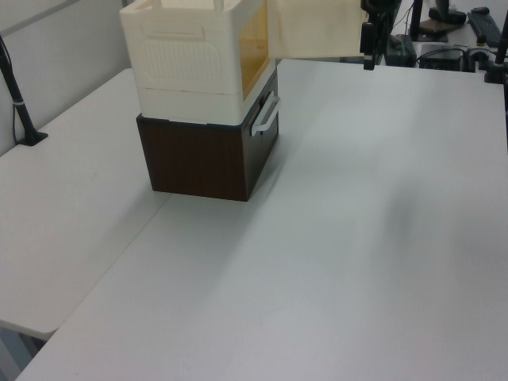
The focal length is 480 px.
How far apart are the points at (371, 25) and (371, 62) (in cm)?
8.3
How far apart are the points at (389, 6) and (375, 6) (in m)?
0.026
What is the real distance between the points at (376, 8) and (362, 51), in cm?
8.5
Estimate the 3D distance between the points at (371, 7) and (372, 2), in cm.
0.9
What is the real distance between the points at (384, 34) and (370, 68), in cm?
10.5
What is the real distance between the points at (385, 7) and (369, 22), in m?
0.041
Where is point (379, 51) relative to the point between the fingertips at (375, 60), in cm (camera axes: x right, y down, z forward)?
1.6, -2.8, 3.0
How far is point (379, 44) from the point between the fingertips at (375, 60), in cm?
4.7
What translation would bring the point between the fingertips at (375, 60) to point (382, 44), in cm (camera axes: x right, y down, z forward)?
2.0, -4.0, 1.7
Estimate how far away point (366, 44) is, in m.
0.998
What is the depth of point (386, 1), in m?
0.947
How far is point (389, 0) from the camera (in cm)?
94.7
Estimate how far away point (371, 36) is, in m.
0.961
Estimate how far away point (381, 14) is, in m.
0.971
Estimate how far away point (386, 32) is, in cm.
105.0
